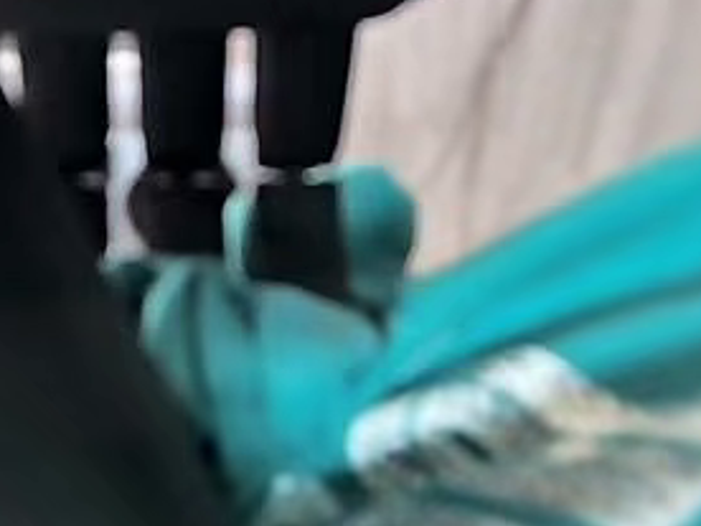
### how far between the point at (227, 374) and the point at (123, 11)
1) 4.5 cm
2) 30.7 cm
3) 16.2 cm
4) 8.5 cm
1) 4.5 cm

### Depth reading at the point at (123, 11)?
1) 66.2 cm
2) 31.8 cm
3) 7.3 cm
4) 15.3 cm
3) 7.3 cm

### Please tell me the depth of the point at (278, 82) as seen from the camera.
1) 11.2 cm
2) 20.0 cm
1) 11.2 cm

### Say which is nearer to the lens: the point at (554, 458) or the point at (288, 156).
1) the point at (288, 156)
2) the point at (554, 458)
2) the point at (554, 458)

